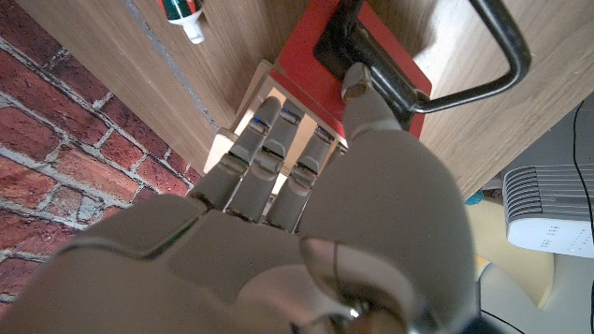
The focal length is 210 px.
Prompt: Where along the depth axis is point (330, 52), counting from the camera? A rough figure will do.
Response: about 0.13 meters

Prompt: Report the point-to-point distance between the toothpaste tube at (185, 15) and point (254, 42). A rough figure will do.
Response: about 0.07 meters

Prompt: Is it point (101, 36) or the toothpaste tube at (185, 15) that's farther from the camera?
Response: point (101, 36)

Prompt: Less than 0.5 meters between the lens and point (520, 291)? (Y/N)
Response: N

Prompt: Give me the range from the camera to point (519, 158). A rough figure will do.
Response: about 0.83 meters

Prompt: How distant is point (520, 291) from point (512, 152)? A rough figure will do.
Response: about 1.69 meters

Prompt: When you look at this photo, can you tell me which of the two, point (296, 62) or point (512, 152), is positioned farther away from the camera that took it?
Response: point (512, 152)

